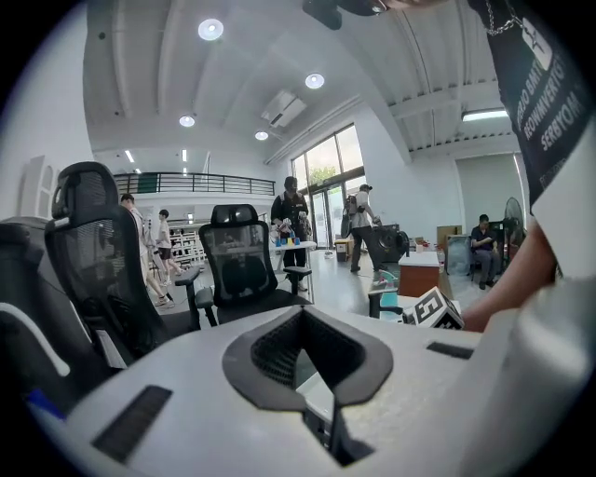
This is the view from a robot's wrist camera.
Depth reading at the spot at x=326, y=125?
4.34 m.
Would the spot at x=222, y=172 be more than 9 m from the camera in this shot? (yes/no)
No.
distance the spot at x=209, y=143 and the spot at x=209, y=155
0.58 m.
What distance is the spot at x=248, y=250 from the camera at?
1.03 m.
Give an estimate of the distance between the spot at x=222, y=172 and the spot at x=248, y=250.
6.31 m.
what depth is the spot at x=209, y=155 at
5.09 m.
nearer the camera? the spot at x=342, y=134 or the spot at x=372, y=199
The spot at x=372, y=199.
